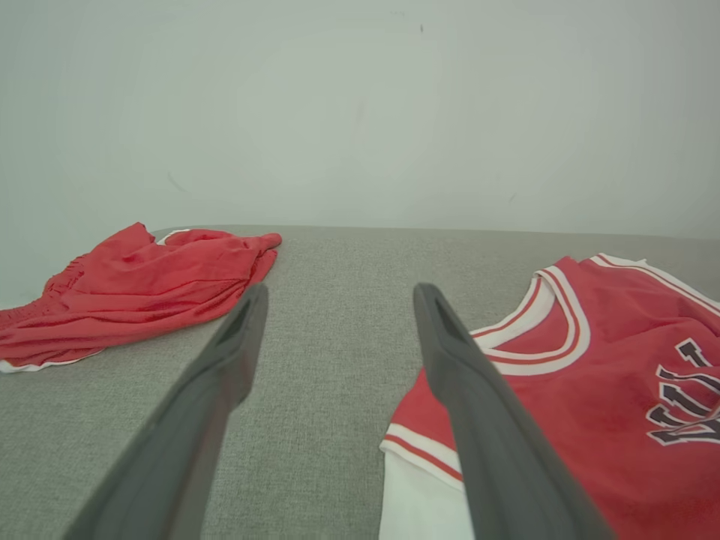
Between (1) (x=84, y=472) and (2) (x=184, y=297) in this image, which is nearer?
(1) (x=84, y=472)

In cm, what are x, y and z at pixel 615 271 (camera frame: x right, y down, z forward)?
(23.0, 0.2, 33.7)

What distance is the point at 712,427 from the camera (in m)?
0.190

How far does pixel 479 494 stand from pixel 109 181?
2.397 ft

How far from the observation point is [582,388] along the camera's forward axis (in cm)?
21.8

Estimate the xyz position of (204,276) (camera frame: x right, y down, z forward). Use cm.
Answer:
(-12.8, 0.5, 29.1)

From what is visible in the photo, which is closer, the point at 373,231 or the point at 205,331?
the point at 205,331

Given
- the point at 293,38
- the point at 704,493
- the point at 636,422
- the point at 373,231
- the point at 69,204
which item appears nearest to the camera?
the point at 704,493

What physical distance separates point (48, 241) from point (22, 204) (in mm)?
76

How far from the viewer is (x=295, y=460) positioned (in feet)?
0.649

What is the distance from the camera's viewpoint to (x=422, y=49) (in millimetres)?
542

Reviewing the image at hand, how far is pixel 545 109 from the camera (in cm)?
58.3

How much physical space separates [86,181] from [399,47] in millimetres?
561

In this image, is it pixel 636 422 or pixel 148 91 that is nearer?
pixel 636 422

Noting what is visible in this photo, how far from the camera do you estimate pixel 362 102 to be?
56.9cm

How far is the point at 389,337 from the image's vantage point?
0.279 metres

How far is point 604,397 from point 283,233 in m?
0.362

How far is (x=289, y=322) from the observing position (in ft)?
0.957

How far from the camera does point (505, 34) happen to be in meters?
0.538

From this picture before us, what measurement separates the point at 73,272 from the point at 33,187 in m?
0.444

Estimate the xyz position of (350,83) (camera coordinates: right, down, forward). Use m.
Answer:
(-0.015, -0.280, 0.557)

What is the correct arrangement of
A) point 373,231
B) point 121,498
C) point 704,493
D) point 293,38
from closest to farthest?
1. point 121,498
2. point 704,493
3. point 373,231
4. point 293,38

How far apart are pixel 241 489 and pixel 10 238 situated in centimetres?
77.7
